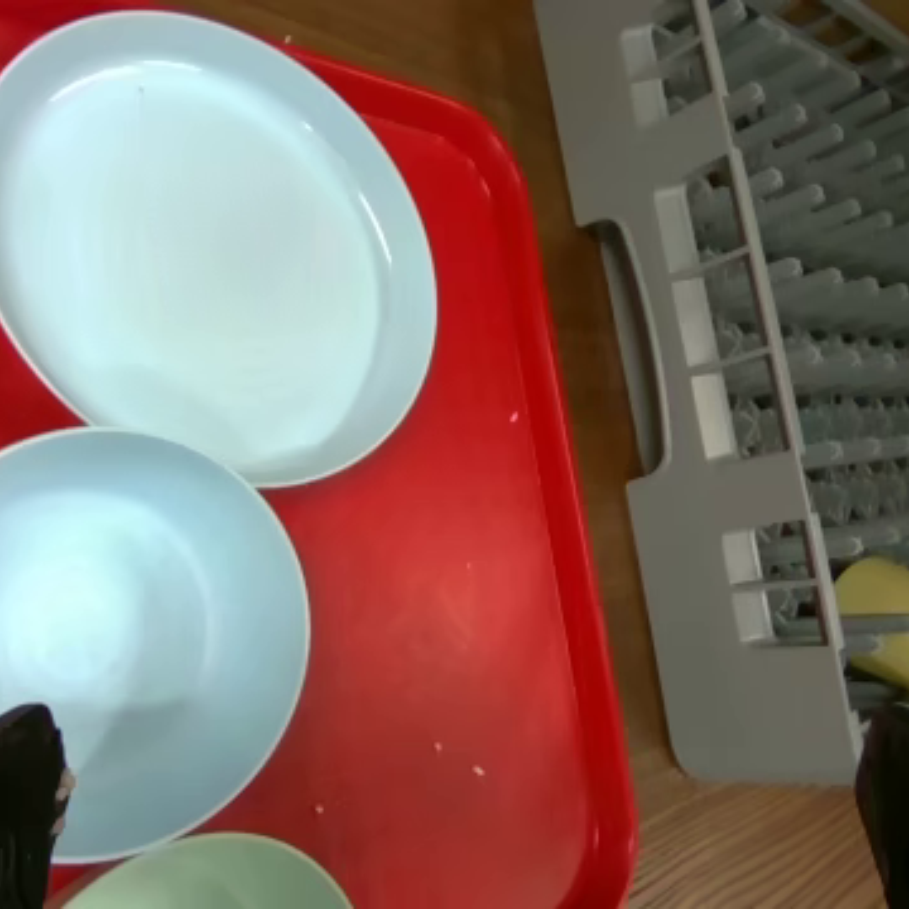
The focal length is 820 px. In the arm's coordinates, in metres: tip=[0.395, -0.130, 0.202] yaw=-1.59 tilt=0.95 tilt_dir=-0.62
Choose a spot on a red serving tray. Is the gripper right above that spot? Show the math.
Red serving tray: at (443, 781)
Where the gripper would land: (42, 706)
Error right in the image: about 0.162 m
Error up in the image: about -0.031 m
Image right, in the arm's axes = (cos(yaw), sin(yaw)) = (cos(-1.59), sin(-1.59)) = (-0.019, -1.000)
Image up, in the arm's axes = (-sin(yaw), cos(yaw)) = (1.000, -0.019)
Move = error right * image right + error up * image up = 0.162 * (-0.019, -1.000) + (-0.031) * (1.000, -0.019) = (-0.034, -0.161) m
New position = tip + move = (0.395, -0.130) + (-0.034, -0.161) = (0.361, -0.291) m
Length of the move = sqrt((-0.034)^2 + (-0.161)^2) = 0.165 m
Lined up (within 0.02 m)? 0.165 >= 0.02, so no
